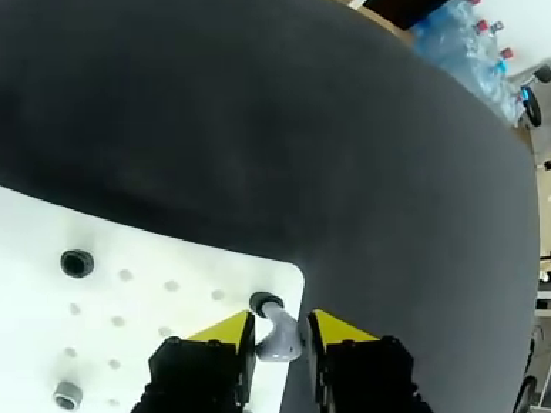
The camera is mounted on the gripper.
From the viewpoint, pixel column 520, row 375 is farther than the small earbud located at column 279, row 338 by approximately 150 millimeters.
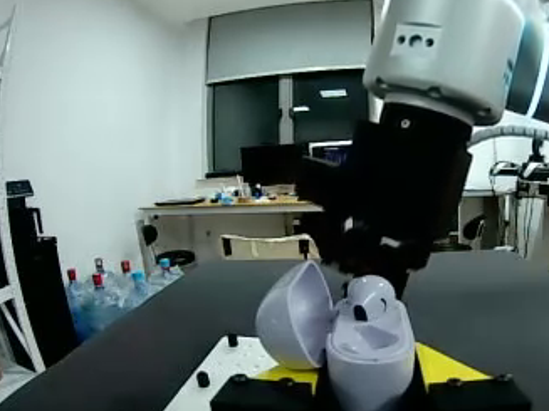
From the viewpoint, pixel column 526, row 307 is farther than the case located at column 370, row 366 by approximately 268 millimeters.
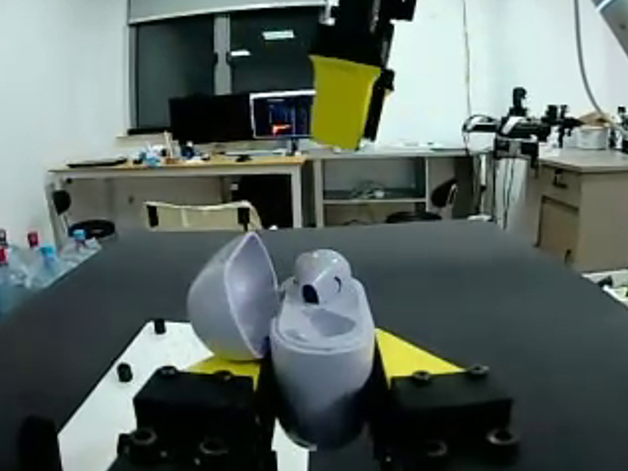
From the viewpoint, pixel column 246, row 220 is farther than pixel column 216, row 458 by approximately 1486 millimeters.
